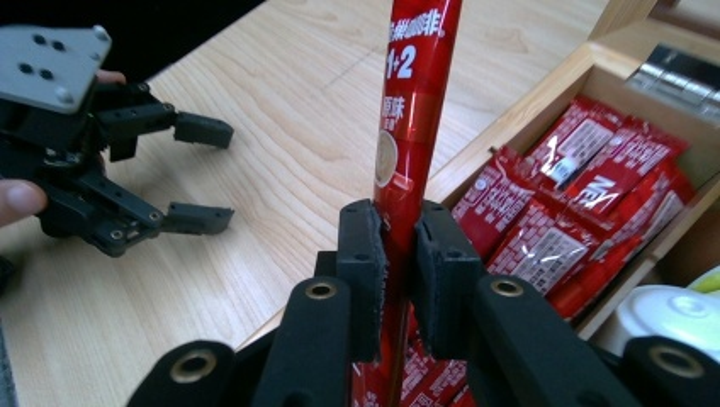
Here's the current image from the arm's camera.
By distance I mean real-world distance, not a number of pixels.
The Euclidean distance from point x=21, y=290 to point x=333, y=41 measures 0.312 m.
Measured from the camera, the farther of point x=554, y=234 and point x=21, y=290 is point x=21, y=290.
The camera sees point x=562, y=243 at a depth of 0.130 m.
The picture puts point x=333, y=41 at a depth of 0.329 m.
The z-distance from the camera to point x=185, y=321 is 0.230 m.
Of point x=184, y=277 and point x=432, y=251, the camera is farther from point x=184, y=277.
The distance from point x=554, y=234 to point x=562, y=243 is 0.004 m.
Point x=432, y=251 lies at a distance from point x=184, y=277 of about 0.216 m.
